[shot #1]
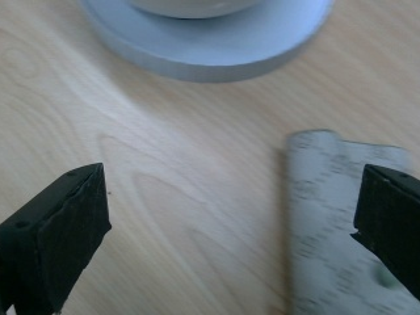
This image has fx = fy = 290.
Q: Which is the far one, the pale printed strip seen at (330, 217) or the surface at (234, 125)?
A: the surface at (234, 125)
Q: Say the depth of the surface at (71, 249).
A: 6.9 cm
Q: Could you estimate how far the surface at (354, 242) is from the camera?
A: 11.6 cm
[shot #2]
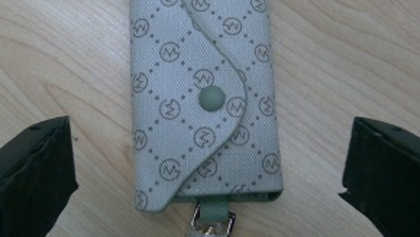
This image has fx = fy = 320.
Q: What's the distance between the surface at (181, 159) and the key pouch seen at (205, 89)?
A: 3.0 cm
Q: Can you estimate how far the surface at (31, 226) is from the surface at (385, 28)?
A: 18.0 cm
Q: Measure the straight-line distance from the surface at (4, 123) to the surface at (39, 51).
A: 3.9 cm
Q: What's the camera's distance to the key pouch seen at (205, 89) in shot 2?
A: 12.7 cm
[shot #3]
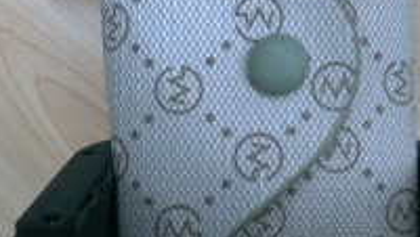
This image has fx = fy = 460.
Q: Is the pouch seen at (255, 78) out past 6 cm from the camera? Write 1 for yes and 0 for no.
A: 1
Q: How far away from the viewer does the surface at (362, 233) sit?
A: 8.0 cm
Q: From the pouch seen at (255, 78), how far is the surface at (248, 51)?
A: 0.5 cm
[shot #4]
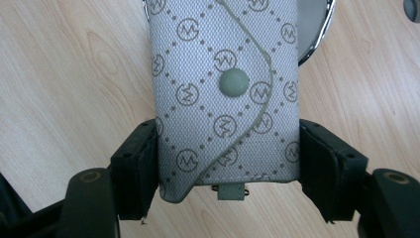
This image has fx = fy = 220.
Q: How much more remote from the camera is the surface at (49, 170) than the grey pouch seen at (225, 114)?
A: 12.3 cm
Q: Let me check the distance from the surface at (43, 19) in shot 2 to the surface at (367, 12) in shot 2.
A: 16.6 cm
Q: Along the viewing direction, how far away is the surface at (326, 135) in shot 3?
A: 7.8 cm
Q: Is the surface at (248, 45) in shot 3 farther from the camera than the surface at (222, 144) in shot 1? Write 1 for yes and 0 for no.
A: 0
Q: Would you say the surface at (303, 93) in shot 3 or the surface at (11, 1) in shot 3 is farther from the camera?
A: the surface at (11, 1) in shot 3
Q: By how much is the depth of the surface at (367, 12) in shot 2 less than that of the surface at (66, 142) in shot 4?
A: 3.4 cm
